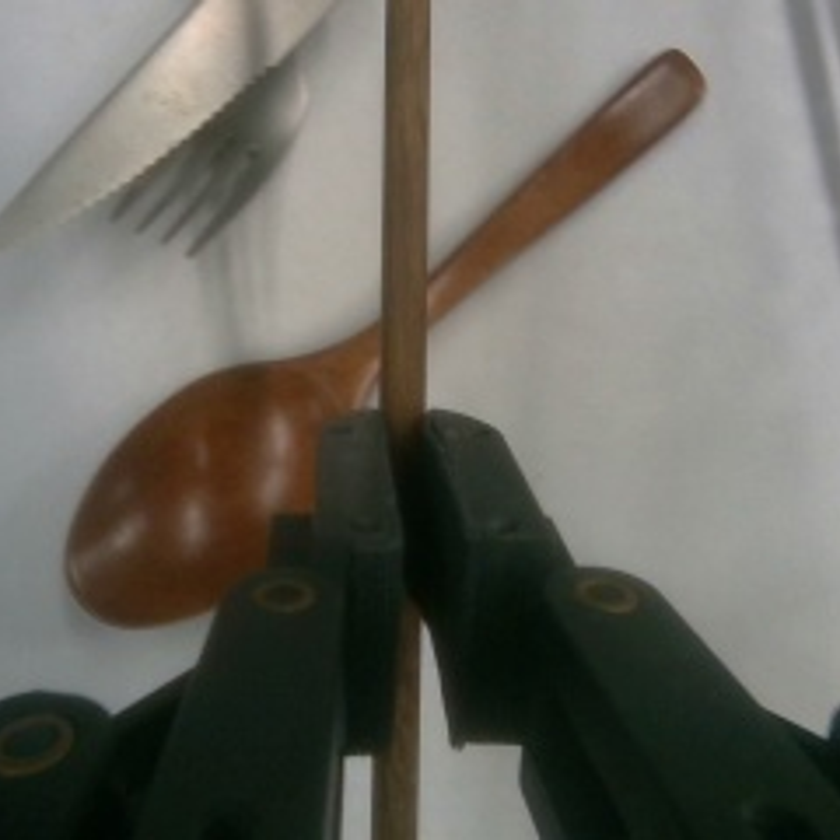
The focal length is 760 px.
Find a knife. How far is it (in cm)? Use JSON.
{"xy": [236, 36], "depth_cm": 15.5}
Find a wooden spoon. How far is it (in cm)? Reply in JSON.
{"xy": [208, 467], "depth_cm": 15.2}
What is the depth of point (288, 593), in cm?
6.6
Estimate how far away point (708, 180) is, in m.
0.19
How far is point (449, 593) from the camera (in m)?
0.07
